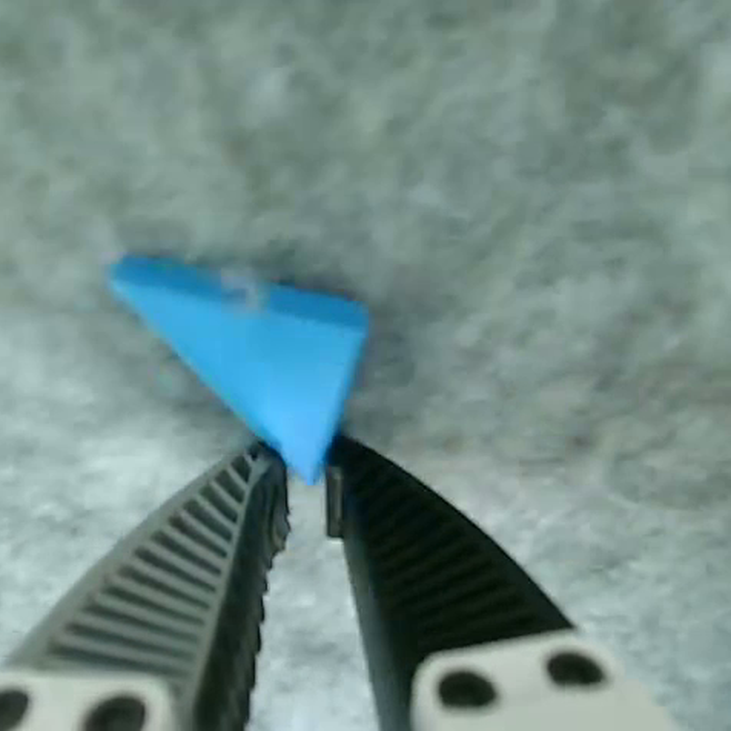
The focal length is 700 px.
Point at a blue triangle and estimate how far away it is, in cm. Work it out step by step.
Location: (254, 344)
Edges: (205, 383), (299, 288)
Size in pixels = √((299 - 205)² + (383 - 288)²) = 134 px
True size ≈ 1.9 cm
Depth = focal length × true size / size in pixels = 700 × 1.9 / 134 = 9.9 cm
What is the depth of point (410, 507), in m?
0.101
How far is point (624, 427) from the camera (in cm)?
11.6
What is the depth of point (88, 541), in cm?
11.5
